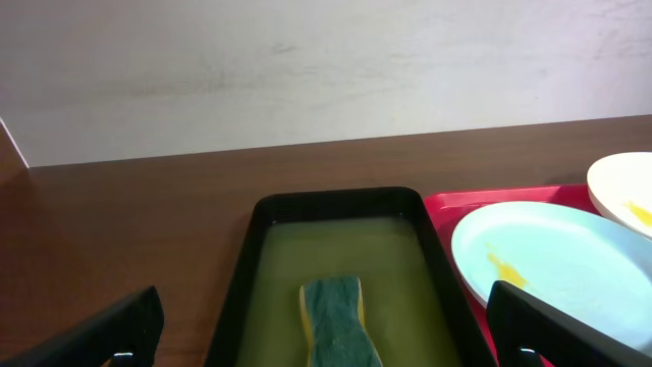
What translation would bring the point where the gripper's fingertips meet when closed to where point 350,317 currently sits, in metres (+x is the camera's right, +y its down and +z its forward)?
(0.019, 0.069, 0.161)

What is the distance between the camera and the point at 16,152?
61.1 cm

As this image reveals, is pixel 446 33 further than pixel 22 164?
No

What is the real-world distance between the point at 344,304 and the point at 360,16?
17.65 inches

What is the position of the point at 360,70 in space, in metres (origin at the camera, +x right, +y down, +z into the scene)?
(0.056, -0.195, 0.568)

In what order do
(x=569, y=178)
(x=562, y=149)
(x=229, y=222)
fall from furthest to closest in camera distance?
(x=562, y=149) > (x=569, y=178) > (x=229, y=222)

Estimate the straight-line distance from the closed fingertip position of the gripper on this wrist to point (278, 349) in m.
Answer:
0.198

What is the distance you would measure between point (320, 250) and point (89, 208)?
14.43 inches

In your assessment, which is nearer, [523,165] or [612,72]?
[523,165]

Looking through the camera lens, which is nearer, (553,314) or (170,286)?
(553,314)

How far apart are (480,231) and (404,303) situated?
0.130 m

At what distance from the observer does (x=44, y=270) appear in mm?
372

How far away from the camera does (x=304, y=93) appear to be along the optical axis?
58.2 cm

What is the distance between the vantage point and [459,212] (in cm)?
40.1

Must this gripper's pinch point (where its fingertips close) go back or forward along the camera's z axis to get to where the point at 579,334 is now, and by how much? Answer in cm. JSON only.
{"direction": "back", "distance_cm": 3.1}

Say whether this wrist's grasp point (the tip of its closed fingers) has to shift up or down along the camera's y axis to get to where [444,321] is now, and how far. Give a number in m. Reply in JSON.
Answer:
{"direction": "down", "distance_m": 0.080}

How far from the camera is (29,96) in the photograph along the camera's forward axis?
56.5 centimetres

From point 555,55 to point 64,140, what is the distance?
89.8 cm

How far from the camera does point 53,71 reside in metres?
0.547

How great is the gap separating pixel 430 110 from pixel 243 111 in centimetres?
34.1

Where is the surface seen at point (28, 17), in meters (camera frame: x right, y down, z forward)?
(-0.464, -0.258, 0.509)

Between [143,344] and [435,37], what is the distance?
1.928ft

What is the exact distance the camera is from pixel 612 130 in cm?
58.2

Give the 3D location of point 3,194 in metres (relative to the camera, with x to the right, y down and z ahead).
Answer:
(-0.536, 0.016, 0.542)

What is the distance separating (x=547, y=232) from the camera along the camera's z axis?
35.4 cm

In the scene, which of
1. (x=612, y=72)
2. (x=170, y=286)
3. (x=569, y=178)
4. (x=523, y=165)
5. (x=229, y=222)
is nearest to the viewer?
(x=170, y=286)

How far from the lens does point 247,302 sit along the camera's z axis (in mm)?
299
